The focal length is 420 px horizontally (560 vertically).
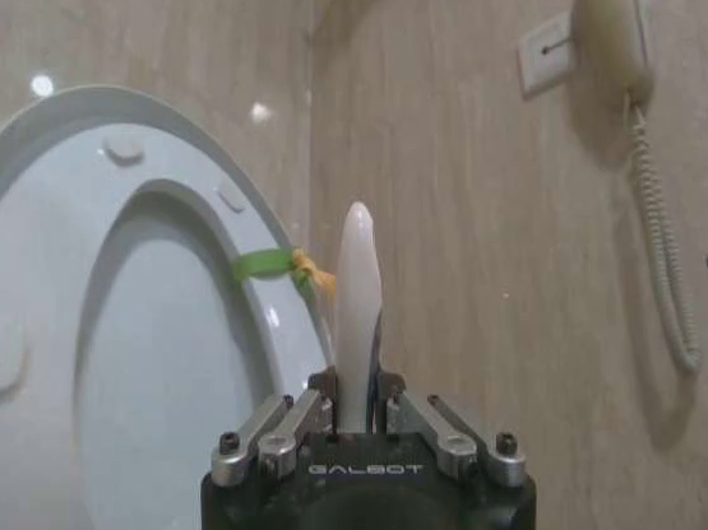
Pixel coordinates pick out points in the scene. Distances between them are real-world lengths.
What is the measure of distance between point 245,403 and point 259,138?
24.86 inches

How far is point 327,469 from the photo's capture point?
5.20 inches

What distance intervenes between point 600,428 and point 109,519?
0.620m

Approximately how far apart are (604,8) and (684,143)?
185 mm

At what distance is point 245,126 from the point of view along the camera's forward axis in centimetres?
97.3

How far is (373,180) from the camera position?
97.4 cm

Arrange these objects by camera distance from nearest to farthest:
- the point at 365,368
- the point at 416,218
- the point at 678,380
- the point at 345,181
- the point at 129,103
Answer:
the point at 365,368
the point at 129,103
the point at 678,380
the point at 416,218
the point at 345,181

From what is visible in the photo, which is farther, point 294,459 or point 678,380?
point 678,380

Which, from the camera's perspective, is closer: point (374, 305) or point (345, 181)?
point (374, 305)

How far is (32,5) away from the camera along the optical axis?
0.643m

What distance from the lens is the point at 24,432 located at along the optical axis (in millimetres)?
268

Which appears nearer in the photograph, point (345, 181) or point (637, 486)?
point (637, 486)

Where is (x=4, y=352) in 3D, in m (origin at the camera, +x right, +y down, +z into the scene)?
(-0.239, 0.045, 0.274)

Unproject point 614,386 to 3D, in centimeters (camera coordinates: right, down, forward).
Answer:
(37.1, 13.0, 60.6)

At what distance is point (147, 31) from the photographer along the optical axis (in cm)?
80.0

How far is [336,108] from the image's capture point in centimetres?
110.5

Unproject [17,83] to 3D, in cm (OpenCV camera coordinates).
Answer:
(-52.3, -21.1, 61.5)

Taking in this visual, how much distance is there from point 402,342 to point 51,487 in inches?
25.53

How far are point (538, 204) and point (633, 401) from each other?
267 mm

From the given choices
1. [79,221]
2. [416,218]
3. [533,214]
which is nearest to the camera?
[79,221]

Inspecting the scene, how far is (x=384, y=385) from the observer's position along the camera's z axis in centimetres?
19.3

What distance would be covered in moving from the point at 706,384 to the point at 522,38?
1.692ft

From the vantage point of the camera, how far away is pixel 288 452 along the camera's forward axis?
0.135 m
